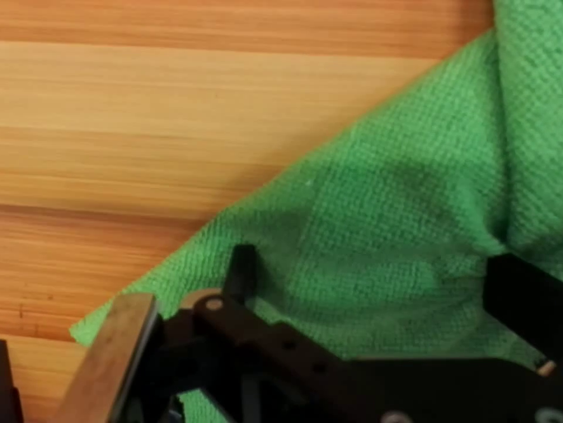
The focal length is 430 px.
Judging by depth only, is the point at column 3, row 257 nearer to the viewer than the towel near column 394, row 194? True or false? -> False
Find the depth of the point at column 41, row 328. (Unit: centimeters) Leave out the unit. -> 18.9
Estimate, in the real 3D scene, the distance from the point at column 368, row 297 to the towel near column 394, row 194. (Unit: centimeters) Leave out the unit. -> 3.7
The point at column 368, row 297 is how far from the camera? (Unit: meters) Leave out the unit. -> 0.147
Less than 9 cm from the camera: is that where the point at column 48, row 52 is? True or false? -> False
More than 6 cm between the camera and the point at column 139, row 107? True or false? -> True
